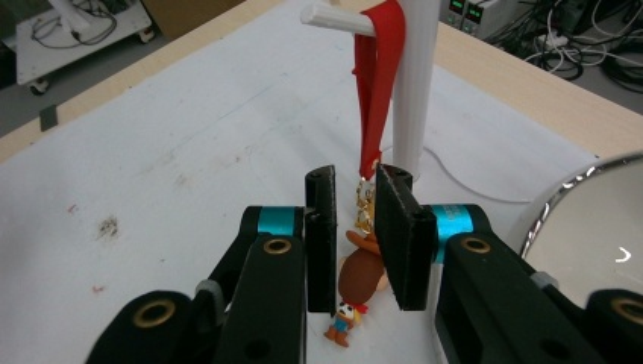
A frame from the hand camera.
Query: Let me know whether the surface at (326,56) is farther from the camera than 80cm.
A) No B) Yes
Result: A) No
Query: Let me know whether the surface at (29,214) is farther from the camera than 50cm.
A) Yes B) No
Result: B) No
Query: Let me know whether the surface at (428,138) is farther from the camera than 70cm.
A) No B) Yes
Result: A) No
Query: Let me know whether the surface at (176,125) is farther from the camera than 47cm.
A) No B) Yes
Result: A) No
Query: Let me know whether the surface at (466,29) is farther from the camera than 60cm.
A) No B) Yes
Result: B) Yes
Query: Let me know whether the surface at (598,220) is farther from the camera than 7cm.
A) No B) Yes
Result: B) Yes
